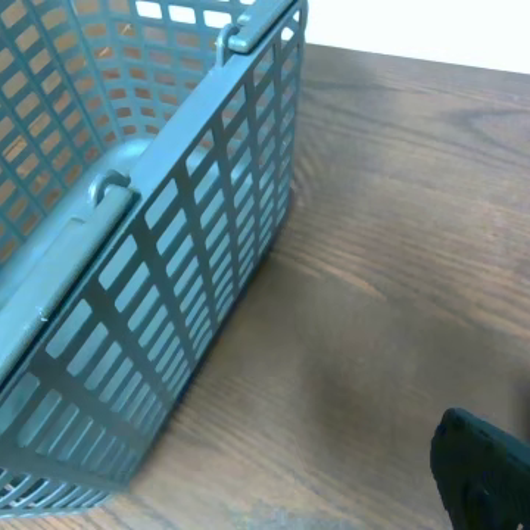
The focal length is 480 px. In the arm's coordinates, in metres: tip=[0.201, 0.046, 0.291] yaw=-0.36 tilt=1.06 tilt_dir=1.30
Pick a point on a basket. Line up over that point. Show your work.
Basket: at (12, 156)
Spot straight below the gripper: below the image
Error right in the image ≈ -0.217 m
Error up in the image ≈ 0.314 m
Image right, in the arm's axes = (cos(yaw), sin(yaw)) = (cos(-0.36), sin(-0.36)) = (0.936, -0.352)
Image up, in the arm's axes = (-sin(yaw), cos(yaw)) = (0.352, 0.936)
Move = error right * image right + error up * image up = -0.217 * (0.936, -0.352) + 0.314 * (0.352, 0.936) = (-0.093, 0.370) m
New position = tip + move = (0.201, 0.046) + (-0.093, 0.370) = (0.108, 0.416) m
Length of the move = sqrt((-0.093)^2 + 0.370^2) = 0.382 m
Lined up before the move (within 0.02 m)? 0.382 >= 0.02, so no
